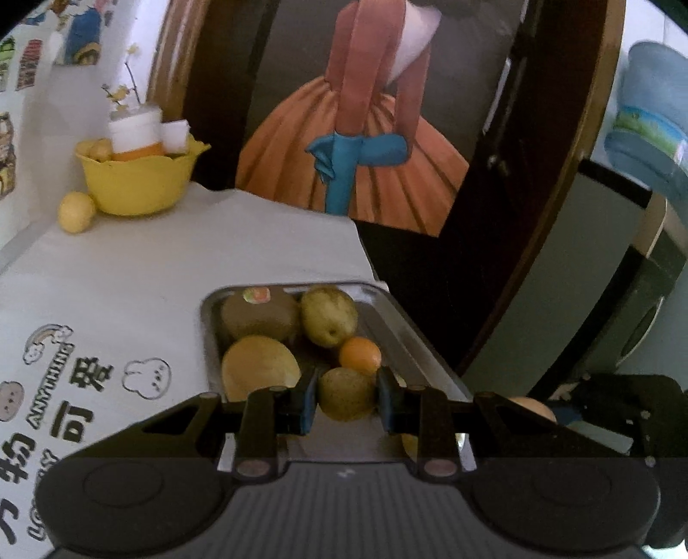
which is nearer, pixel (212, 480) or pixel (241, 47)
pixel (212, 480)
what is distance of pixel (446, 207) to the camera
about 87.1cm
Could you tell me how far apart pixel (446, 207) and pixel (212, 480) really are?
about 92.9cm
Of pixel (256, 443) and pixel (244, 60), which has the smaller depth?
pixel (256, 443)
